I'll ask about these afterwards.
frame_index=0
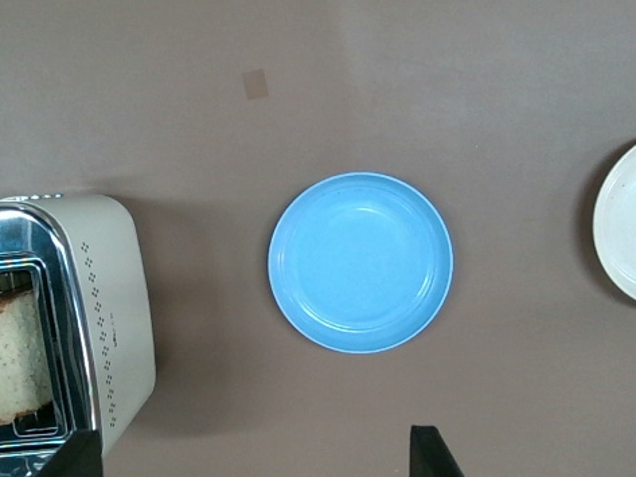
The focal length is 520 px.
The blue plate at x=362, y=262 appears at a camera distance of 58.2 cm.
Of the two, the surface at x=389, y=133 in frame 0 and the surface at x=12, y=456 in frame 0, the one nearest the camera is the surface at x=12, y=456 in frame 0.
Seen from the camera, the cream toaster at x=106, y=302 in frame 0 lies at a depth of 46.0 cm.
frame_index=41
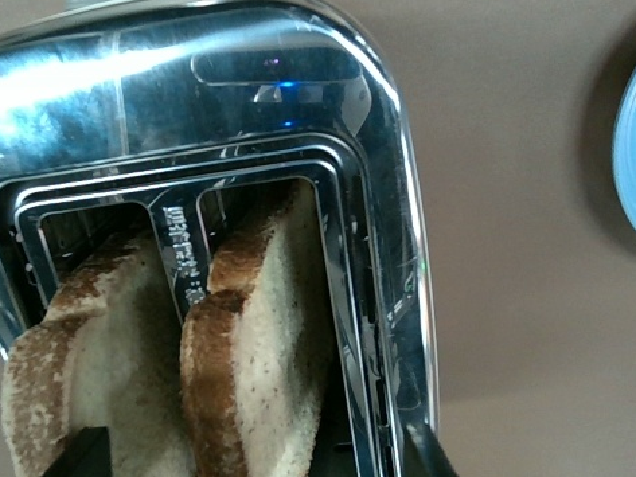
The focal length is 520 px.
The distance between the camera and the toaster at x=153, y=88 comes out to 14.4 cm.
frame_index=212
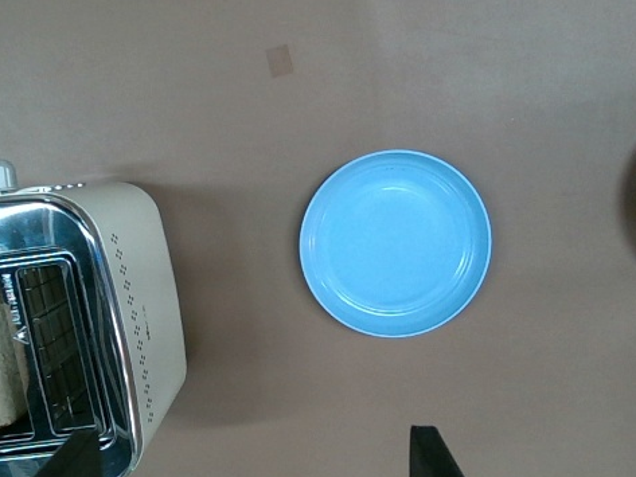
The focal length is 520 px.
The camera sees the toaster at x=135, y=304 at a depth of 43.4 cm.
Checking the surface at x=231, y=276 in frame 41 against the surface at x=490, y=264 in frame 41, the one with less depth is the surface at x=231, y=276 in frame 41.
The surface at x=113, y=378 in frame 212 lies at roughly 40.2 cm from the camera.
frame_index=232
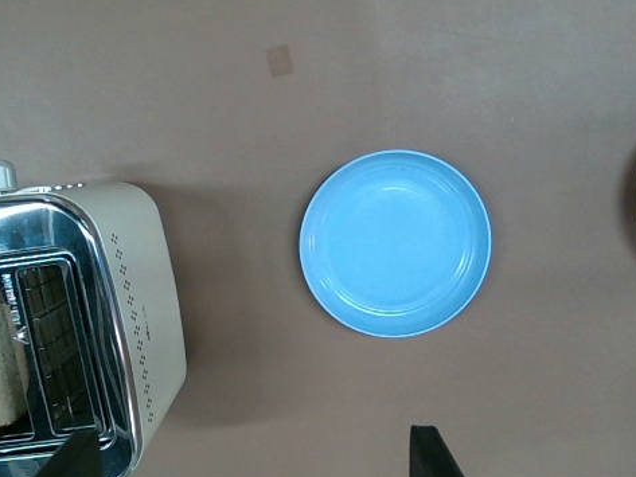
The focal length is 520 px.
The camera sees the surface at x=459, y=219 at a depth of 55.7 cm.
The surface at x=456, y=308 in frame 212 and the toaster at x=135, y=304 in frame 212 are 33.1 cm apart.
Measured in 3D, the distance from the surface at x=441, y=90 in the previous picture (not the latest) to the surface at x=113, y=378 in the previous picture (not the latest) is 41.7 cm.
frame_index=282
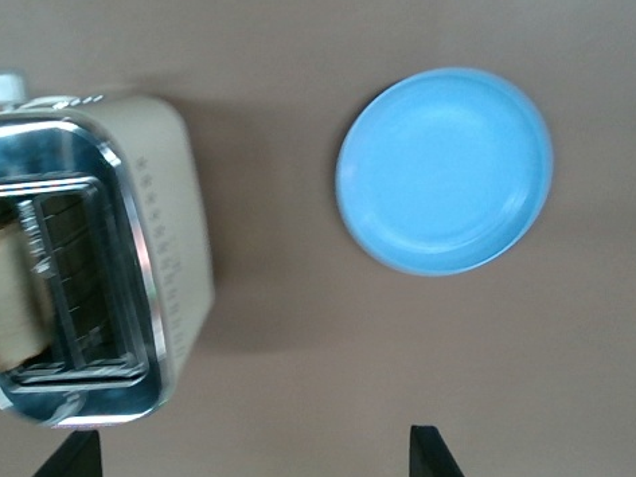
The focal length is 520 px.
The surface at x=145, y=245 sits 36.5 cm from the camera.
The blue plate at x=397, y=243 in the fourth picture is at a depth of 56.2 cm.
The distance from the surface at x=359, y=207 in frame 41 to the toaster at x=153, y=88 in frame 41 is 6.9 cm.
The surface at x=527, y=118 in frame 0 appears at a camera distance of 57.7 cm.
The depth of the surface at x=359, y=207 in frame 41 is 16.0 cm.
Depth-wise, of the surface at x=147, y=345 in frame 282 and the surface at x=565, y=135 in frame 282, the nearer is the surface at x=147, y=345 in frame 282.
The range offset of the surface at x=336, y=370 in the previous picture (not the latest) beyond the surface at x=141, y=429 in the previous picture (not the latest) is 17.4 cm.
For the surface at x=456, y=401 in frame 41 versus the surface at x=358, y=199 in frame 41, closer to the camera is the surface at x=358, y=199 in frame 41.
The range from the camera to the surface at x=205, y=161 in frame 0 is 57.2 cm.
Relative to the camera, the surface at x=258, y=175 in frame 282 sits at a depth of 52.7 cm.
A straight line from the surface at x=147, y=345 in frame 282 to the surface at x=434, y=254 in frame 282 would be 29.9 cm long.
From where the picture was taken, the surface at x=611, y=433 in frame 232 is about 61.4 cm away.
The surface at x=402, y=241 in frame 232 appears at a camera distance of 56.2 cm.
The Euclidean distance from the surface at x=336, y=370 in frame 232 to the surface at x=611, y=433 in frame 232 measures 32.7 cm.
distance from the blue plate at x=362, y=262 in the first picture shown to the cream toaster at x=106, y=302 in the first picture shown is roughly 27.0 cm
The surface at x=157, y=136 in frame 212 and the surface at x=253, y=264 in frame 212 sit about 17.1 cm from each other.
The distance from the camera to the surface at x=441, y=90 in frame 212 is 54.6 cm.
